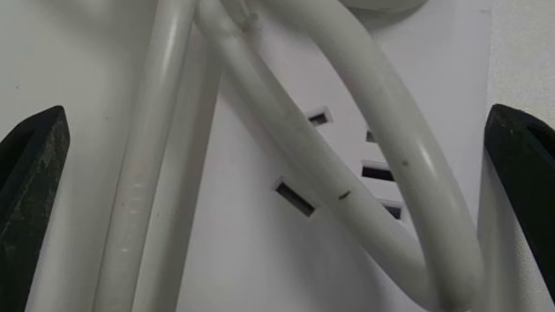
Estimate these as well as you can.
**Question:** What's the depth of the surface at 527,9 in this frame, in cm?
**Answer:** 14.4cm

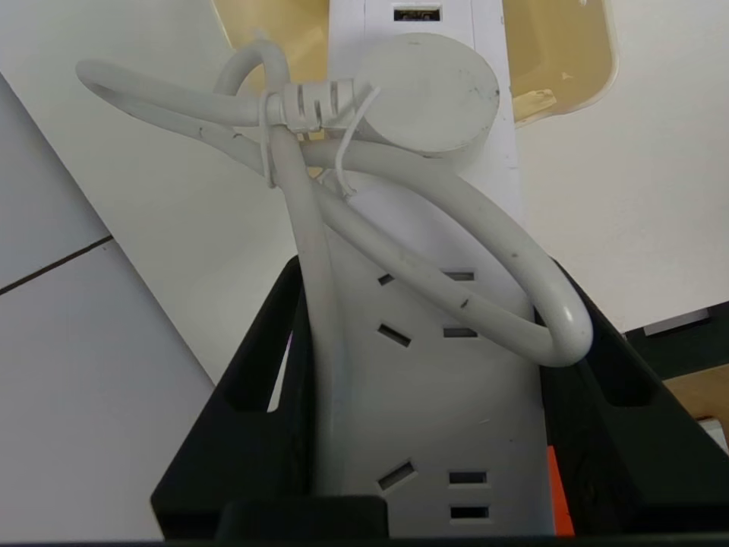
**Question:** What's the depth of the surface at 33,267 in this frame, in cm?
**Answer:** 31.1cm

